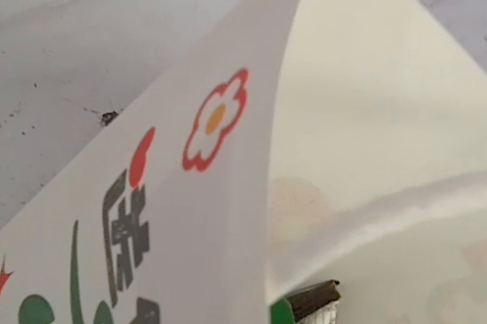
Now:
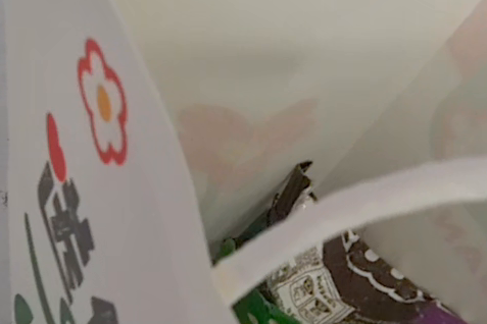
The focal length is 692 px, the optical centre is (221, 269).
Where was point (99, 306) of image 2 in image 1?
moved
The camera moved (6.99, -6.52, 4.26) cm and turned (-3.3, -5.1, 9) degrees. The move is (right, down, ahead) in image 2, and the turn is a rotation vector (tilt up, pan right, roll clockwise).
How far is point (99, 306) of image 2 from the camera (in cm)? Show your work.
In image 1: it moved, so can't triangulate
Depth by eye: about 11.1 cm
